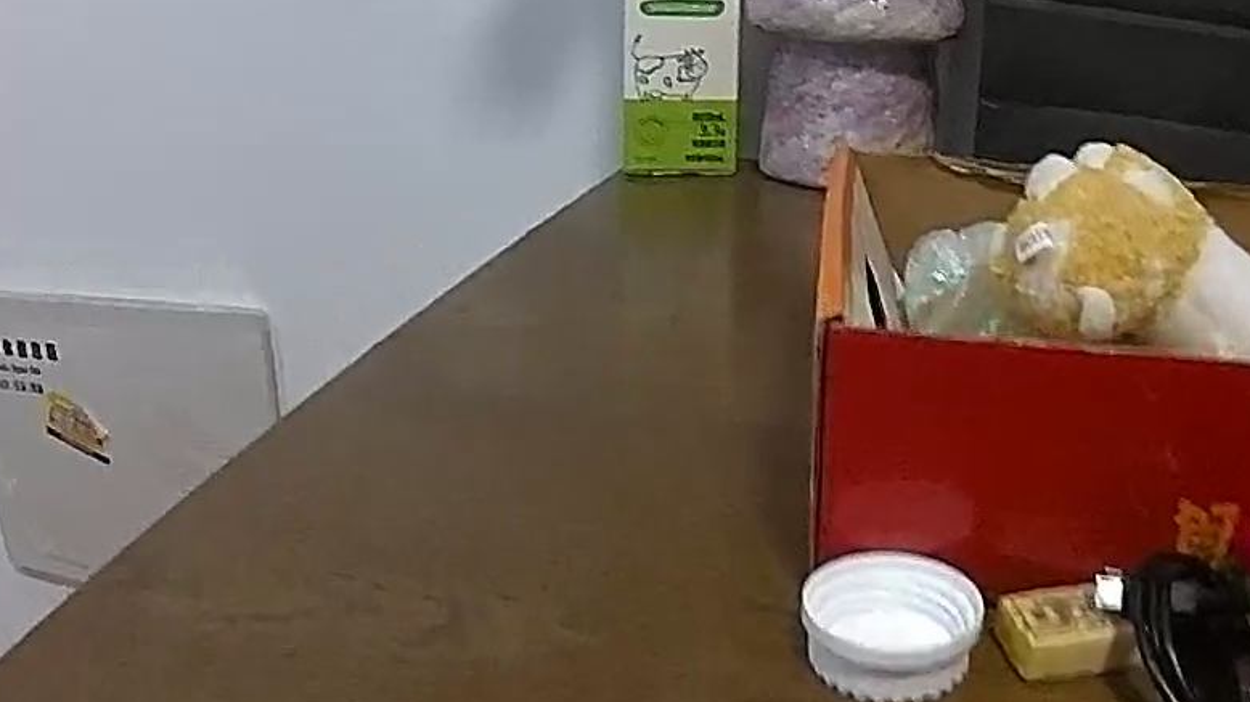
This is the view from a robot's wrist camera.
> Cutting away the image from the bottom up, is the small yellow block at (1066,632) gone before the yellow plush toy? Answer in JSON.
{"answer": "yes"}
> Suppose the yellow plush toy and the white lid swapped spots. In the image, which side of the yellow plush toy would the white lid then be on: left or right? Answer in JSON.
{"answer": "right"}
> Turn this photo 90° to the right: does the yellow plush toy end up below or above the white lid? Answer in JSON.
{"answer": "below"}
